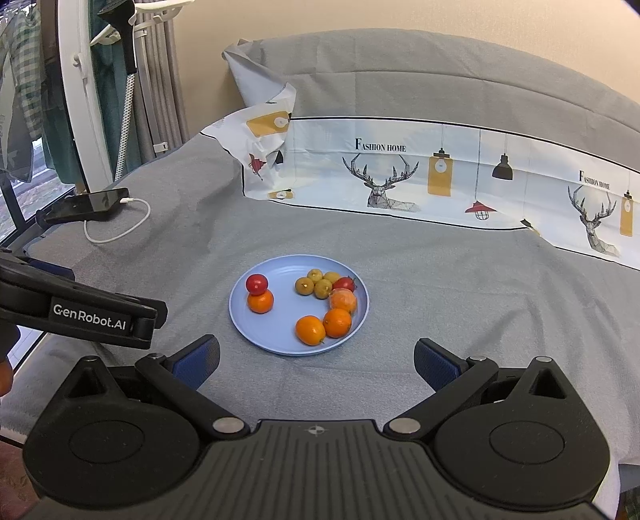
<question>distance camera the red tomato at (256, 283)
In inches, please. A rough figure will do. Reply in plain English.</question>
<answer>Seen from the camera, the red tomato at (256, 283) lies at a depth of 15 inches.</answer>
<question>What's the camera's distance to the black phone at (86, 205) in inches? A rough figure will do. Reply in plain English.</question>
<answer>The depth of the black phone at (86, 205) is 14 inches.</answer>
<question>Order the light blue plate at (248, 324) and the deer-print sheet at (400, 175) by distance to the camera: which is closest? Reply in plain English.</question>
<answer>The light blue plate at (248, 324) and the deer-print sheet at (400, 175) differ in depth, and the closer of them is the light blue plate.</answer>
<question>Checking: how far is the black phone at (86, 205) from the deer-print sheet at (400, 175) in inches? A rough figure will do. Reply in plain English.</question>
<answer>Taking depth into account, the black phone at (86, 205) and the deer-print sheet at (400, 175) are 27 inches apart.</answer>
<question>what's the real distance the light blue plate at (248, 324) to the spot at (412, 375)
In inches, please. A rough figure will do. Reply in plain English.</question>
<answer>The 3D distance between the light blue plate at (248, 324) and the spot at (412, 375) comes to 9 inches.</answer>
